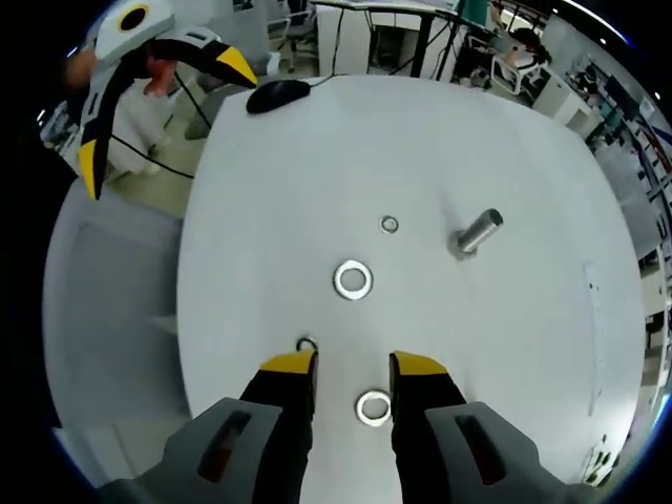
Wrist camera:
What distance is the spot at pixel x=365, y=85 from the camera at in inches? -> 12.1 in
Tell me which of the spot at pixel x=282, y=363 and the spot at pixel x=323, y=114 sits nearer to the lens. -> the spot at pixel x=282, y=363
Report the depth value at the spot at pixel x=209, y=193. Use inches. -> 9.0 in
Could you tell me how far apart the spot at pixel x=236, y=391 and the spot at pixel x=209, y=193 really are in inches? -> 8.7 in
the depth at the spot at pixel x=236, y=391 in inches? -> 6.3 in
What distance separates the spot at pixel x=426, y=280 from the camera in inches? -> 7.7 in
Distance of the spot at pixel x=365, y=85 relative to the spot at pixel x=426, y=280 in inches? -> 13.6 in
